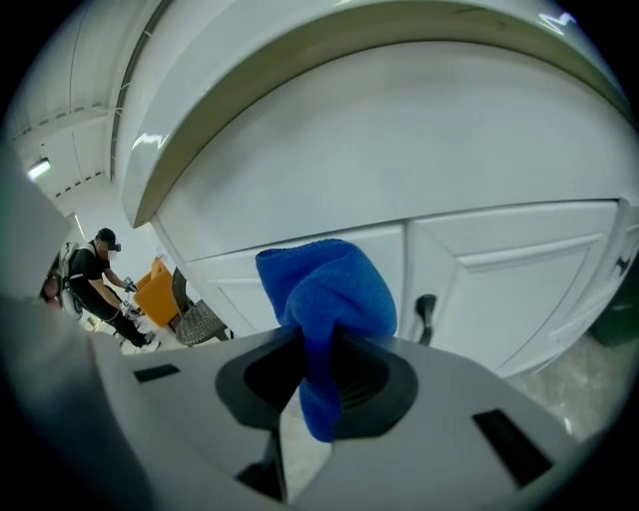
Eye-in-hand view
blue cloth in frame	yes
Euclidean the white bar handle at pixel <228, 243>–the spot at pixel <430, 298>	not in the image
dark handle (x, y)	<426, 311>
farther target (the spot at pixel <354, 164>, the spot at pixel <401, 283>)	the spot at pixel <401, 283>
